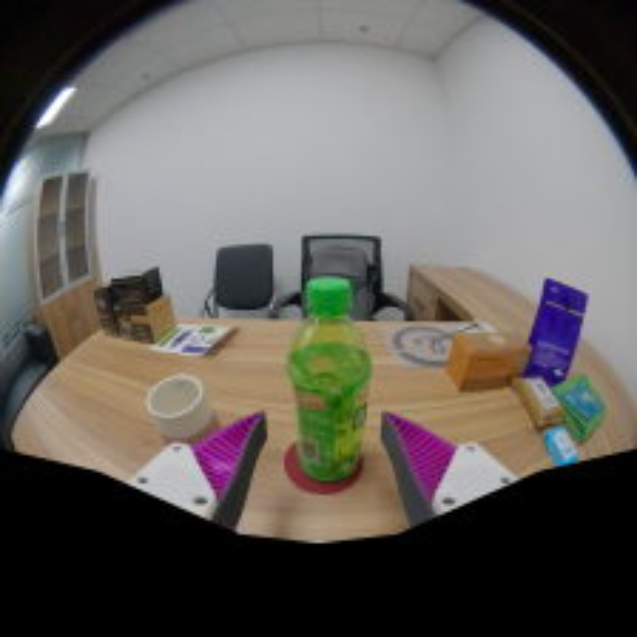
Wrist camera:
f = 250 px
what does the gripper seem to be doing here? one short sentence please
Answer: it seems to be picking up or setting down a green drink bottle on the desk.
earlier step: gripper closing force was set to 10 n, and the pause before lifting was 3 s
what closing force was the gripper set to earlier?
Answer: 10 n
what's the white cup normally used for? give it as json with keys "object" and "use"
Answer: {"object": "white cup", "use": "holding drinks"}
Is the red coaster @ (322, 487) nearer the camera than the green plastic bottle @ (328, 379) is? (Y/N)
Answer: N
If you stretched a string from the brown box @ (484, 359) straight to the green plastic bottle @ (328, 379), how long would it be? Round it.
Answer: 12 inches
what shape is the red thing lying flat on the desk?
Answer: round, like a flat disc
